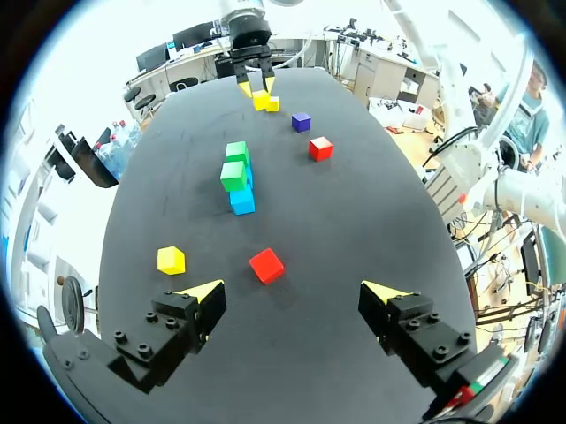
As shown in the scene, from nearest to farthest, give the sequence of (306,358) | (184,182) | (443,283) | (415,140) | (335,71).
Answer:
(306,358)
(443,283)
(184,182)
(415,140)
(335,71)

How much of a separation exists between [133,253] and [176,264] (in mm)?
124

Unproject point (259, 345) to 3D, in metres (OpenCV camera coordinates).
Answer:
(-0.039, 0.157, 0.182)

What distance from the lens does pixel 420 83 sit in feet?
4.567

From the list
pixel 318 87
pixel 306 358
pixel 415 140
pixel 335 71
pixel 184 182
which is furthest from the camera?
pixel 335 71

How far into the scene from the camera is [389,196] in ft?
0.950

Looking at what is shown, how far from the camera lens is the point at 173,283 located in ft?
0.706

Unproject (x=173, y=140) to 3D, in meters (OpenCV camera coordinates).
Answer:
(-0.298, -0.193, 0.374)

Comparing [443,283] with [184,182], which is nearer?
[443,283]

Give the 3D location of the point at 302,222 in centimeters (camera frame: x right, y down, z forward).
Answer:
(1.6, 0.9, 26.5)

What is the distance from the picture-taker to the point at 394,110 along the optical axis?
1515 millimetres

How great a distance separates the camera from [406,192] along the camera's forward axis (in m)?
0.296

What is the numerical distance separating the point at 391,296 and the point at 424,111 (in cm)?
242.7

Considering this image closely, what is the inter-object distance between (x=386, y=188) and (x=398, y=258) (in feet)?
0.418

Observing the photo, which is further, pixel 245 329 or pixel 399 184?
pixel 399 184

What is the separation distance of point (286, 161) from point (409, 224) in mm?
242

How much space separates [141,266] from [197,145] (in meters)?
0.277

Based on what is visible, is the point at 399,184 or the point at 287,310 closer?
the point at 287,310

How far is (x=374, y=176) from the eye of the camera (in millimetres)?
311

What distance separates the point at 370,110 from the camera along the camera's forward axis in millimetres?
1575

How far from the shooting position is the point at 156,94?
2.029 meters

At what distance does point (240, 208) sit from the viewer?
25.7 cm

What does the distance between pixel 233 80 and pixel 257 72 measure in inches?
4.40
